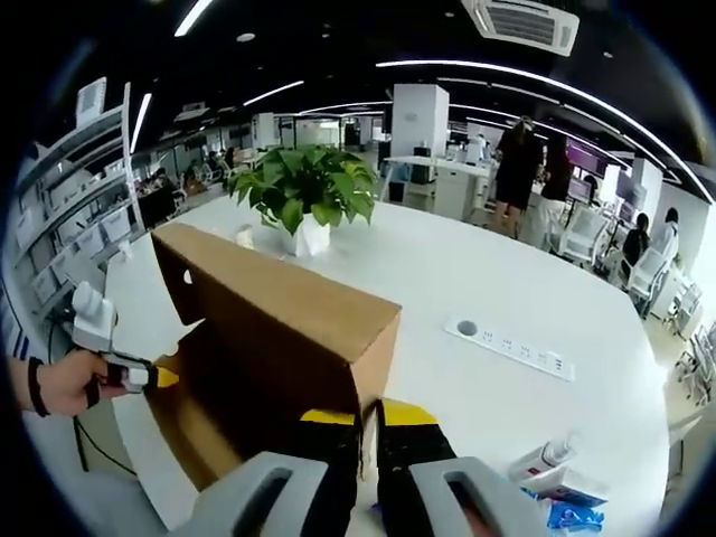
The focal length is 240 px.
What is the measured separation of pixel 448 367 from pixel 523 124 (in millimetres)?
2744

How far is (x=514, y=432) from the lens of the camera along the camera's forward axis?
249 mm

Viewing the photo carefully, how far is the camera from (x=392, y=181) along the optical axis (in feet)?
12.515

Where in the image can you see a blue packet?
[571,509]

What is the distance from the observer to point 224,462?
0.198 meters

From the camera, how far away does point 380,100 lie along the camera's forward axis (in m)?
4.454

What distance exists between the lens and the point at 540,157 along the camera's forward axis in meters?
1.684

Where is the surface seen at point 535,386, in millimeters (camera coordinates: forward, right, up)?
(306, 289, -170)

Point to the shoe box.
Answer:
[280, 336]

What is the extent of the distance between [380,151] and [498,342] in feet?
18.459

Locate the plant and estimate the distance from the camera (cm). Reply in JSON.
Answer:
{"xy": [304, 190], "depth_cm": 49.2}

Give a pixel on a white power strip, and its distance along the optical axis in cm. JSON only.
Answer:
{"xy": [509, 347], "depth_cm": 38.1}

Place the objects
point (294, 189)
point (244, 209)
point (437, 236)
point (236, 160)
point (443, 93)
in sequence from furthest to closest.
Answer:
1. point (236, 160)
2. point (443, 93)
3. point (244, 209)
4. point (437, 236)
5. point (294, 189)

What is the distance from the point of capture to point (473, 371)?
344 mm

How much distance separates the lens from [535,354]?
362 millimetres

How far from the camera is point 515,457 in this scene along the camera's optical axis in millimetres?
217

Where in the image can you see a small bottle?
[543,459]

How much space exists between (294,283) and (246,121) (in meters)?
6.920

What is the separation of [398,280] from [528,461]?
0.453m

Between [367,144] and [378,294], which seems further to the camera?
[367,144]

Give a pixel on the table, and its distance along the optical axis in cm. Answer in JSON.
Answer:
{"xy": [470, 280], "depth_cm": 55.9}

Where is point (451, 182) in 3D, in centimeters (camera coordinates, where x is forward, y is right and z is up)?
(270.7, 108.2, 136.0)

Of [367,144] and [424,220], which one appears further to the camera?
[367,144]
